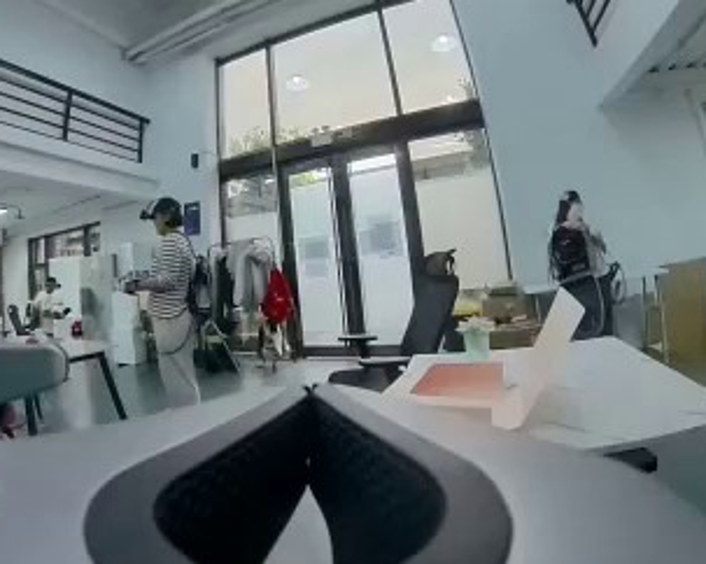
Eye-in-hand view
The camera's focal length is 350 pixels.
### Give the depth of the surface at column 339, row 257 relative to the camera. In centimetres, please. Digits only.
406

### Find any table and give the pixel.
column 618, row 402

